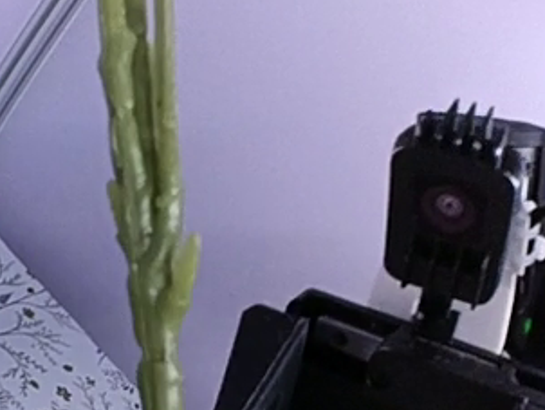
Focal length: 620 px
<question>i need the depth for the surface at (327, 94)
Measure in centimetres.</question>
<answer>It's 60.5 centimetres away.</answer>
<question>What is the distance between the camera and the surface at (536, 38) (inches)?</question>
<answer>Estimated at 21.7 inches.</answer>
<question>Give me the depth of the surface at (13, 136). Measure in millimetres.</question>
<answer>It's roughly 705 millimetres from the lens.</answer>
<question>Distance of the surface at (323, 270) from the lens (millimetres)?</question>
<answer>610 millimetres from the camera.</answer>
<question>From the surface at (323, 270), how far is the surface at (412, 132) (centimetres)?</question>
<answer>Somewhere around 45.5 centimetres.</answer>
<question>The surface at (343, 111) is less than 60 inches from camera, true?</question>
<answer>yep</answer>
